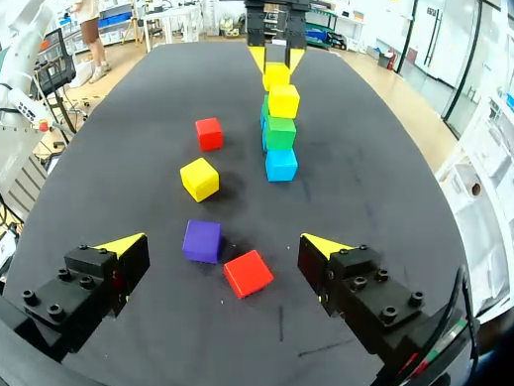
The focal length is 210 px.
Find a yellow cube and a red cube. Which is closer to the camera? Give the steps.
Yellow cube: at (199, 178), depth: about 21.4 cm
Red cube: at (208, 128), depth: about 27.0 cm
Compare the depths: 21.4 < 27.0
Closer: yellow cube
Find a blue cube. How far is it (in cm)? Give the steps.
Pixel: (280, 165)
Edges: (281, 150), (281, 181)
Span in pixels = 181 - 150 = 31 px
Physical span: about 3.6 cm
Distance from the camera = focal length * physical span / span in pixels = 210 * 3.6 / 31 = 24.4 cm
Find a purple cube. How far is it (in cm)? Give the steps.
Pixel: (201, 242)
Edges: (184, 239), (219, 243)
Span in pixels = sqrt((219 - 184)^2 + (243 - 239)^2) = 35 px
Physical span: about 3.0 cm
Distance from the camera = focal length * physical span / span in pixels = 210 * 3.0 / 35 = 18.0 cm
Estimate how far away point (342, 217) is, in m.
0.215
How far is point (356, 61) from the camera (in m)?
3.052
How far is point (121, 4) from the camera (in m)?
2.814
